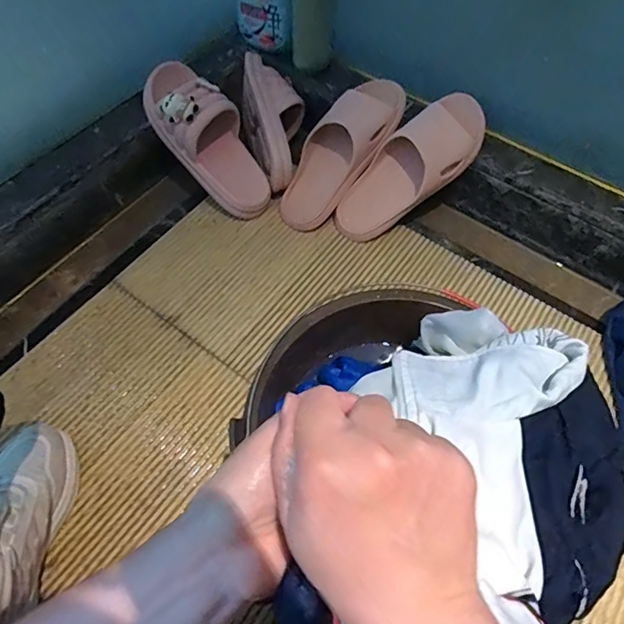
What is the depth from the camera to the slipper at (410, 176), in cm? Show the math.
Edge pixels: (337, 228), (482, 109)
Physical size across the line of sight ≈ 27.6 cm
Apparent size = √((482 - 337)² + (228 - 109)²) = 188 px
Focal length ≈ 470 px
Depth = focal length · physical size / apparent size = 470 · 27.6 / 188 = 69.0 cm
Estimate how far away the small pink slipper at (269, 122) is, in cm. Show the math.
Edge pixels: (272, 68), (272, 192)
Physical size across the line of sight ≈ 20.2 cm
Apparent size = 192 - 68 = 124 px
Depth = focal length · physical size / apparent size = 470 · 20.2 / 124 = 76.6 cm
